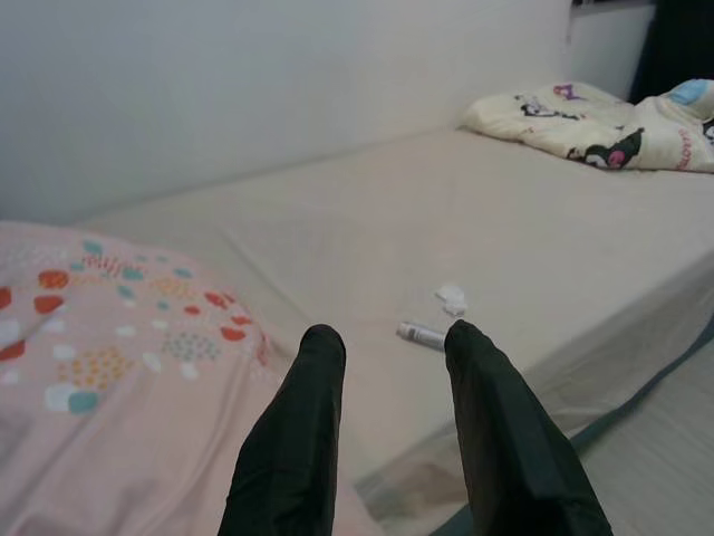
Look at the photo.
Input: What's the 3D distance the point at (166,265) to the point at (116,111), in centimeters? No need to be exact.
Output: 51 cm
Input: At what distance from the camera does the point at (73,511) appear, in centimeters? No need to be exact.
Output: 27 cm
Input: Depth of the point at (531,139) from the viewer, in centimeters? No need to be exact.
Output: 127 cm
